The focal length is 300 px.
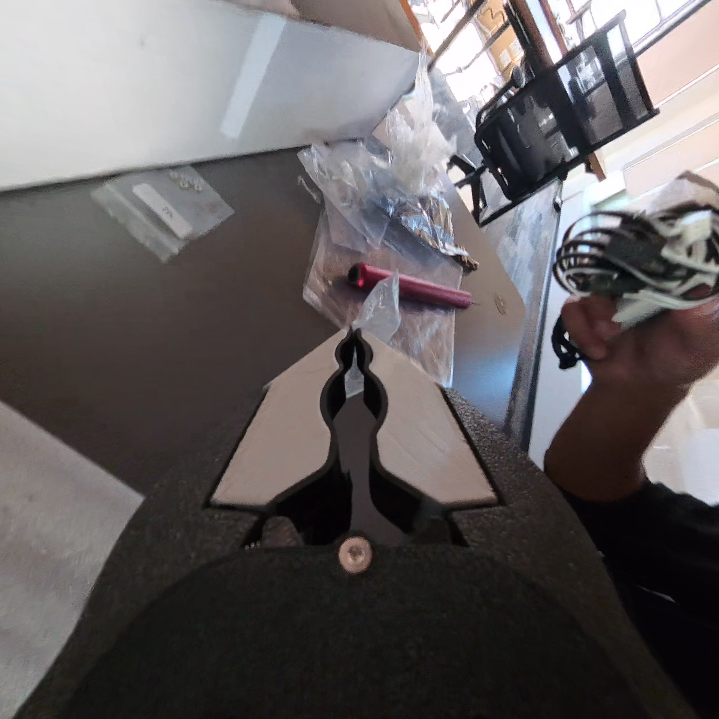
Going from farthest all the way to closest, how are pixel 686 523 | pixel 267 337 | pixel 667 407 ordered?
pixel 686 523 → pixel 667 407 → pixel 267 337

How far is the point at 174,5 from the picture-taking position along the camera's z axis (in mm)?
106

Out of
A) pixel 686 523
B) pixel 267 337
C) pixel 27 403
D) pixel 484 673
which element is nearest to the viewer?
pixel 484 673

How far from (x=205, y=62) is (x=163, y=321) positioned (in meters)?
0.117

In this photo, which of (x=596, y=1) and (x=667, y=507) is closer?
(x=667, y=507)

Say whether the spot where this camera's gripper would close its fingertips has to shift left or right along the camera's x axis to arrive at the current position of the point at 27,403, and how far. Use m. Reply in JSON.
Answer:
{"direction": "left", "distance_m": 0.127}

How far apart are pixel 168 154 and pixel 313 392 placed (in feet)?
0.553

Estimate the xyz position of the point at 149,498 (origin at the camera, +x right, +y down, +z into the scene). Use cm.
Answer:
(-4.5, 3.0, 6.4)

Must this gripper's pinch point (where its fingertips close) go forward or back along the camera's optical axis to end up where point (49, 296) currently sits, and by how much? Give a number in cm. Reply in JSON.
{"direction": "back", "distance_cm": 2.6}

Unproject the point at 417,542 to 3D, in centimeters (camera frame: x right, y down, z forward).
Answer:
(1.1, 3.4, 5.6)

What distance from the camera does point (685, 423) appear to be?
1.712 metres

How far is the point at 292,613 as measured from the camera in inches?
1.76

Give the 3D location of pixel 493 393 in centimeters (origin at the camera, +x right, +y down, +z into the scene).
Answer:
(15.5, 4.0, 35.1)

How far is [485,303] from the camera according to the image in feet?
1.314

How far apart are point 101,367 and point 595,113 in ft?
7.012

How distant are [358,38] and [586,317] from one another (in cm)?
23.9

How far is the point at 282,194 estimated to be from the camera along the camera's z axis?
223mm

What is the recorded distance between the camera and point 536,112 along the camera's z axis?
153.7 centimetres

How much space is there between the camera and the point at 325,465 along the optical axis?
0.071 metres

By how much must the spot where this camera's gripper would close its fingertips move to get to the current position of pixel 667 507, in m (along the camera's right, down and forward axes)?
(0.340, 0.178, 0.180)

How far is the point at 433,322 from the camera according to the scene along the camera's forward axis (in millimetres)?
305

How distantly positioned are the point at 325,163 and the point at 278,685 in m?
0.279

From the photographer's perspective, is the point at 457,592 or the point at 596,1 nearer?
the point at 457,592

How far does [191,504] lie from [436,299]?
277mm

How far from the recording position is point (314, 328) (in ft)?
0.693

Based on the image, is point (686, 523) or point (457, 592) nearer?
point (457, 592)

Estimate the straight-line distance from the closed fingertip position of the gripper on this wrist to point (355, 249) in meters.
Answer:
0.130
